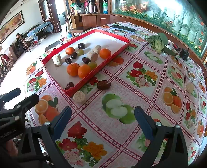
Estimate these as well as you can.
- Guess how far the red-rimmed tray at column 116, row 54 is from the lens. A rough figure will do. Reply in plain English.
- The depth of the red-rimmed tray at column 116, row 54 is 24 cm.
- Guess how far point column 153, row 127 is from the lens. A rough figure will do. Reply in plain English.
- The depth of point column 153, row 127 is 6 cm.
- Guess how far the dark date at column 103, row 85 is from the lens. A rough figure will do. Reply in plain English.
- The depth of the dark date at column 103, row 85 is 18 cm.
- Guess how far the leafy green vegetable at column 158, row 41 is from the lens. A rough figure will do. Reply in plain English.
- The depth of the leafy green vegetable at column 158, row 41 is 27 cm.
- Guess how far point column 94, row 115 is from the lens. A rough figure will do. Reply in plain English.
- The depth of point column 94, row 115 is 16 cm.
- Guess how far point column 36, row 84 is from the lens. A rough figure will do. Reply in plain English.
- The depth of point column 36, row 84 is 19 cm.
